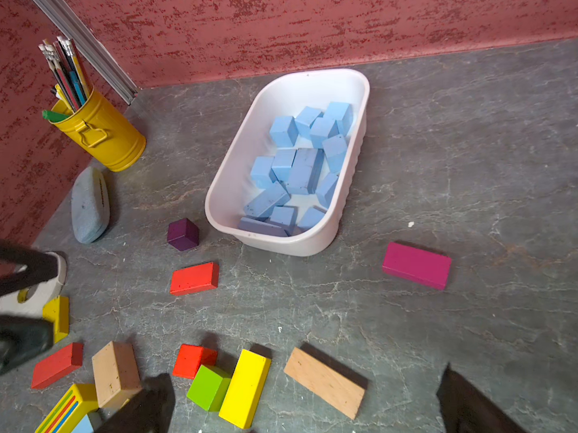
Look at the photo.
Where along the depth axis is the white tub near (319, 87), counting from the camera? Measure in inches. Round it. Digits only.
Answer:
15
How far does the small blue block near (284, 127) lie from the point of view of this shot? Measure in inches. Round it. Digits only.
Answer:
16
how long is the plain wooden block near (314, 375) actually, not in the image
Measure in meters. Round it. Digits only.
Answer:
0.07
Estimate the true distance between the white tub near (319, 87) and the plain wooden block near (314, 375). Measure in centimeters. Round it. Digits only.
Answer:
35
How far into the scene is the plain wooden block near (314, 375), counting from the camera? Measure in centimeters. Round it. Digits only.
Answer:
25
